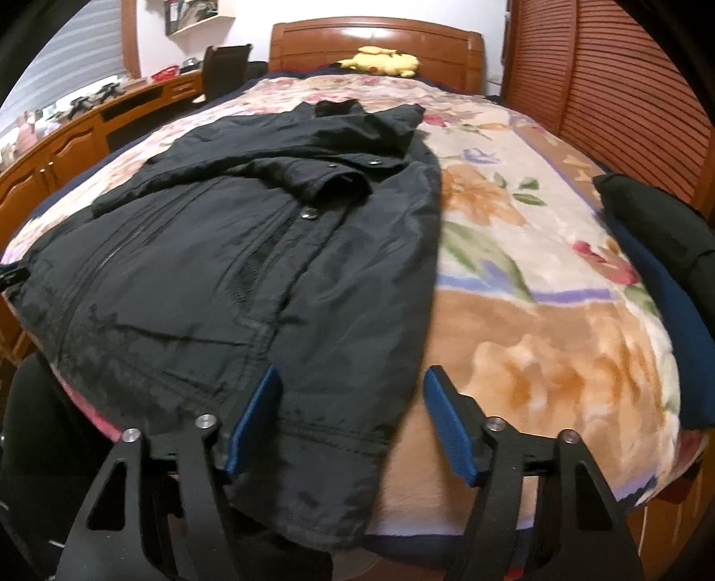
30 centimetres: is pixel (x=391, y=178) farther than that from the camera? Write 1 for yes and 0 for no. 0
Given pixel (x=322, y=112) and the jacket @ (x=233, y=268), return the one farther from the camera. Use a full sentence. Of pixel (x=322, y=112) and the jacket @ (x=233, y=268), the more distant from the viewpoint is pixel (x=322, y=112).
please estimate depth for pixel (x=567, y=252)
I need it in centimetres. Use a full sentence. The distance between the lens and pixel (x=567, y=252) is 21 centimetres.
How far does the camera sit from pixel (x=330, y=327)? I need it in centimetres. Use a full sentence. The depth of pixel (x=330, y=327) is 14 centimetres.
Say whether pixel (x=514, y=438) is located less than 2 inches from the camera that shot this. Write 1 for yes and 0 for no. 0
